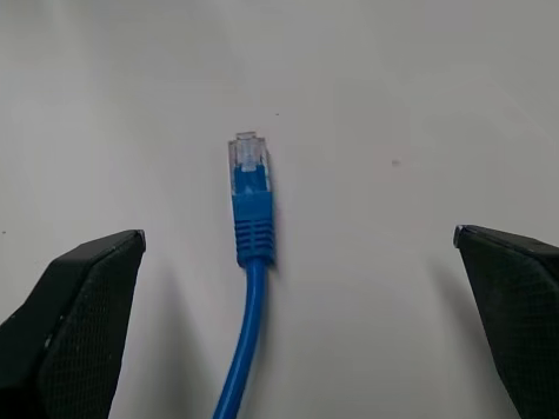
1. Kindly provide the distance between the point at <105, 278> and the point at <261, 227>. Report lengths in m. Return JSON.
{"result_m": 0.055}
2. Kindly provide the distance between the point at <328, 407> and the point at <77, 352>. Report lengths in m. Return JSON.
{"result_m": 0.069}
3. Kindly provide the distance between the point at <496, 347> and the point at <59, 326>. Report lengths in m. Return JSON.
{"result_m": 0.077}
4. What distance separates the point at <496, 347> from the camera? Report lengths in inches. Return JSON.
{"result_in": 3.5}
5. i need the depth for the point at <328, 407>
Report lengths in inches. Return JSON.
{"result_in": 4.5}
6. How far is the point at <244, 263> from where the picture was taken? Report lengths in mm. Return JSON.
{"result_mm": 123}
